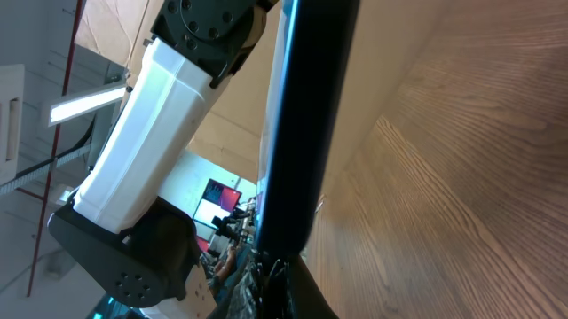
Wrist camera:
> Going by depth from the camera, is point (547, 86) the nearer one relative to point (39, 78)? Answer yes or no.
yes
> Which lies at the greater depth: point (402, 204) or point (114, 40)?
point (114, 40)
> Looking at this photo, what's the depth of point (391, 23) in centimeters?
around 71.8 centimeters
